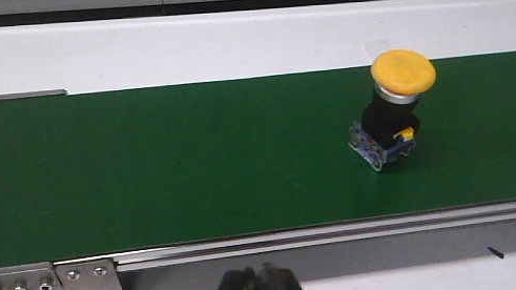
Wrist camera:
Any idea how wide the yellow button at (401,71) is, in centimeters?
3.7
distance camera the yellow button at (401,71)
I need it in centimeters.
31.0
